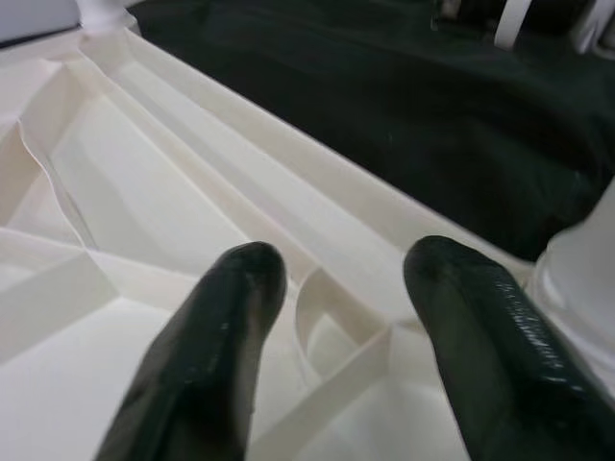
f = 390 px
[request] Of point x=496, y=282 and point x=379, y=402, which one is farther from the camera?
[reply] Point x=379, y=402
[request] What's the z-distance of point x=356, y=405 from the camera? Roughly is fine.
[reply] Approximately 5 inches
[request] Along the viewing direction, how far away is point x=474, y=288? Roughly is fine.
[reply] Approximately 3 inches
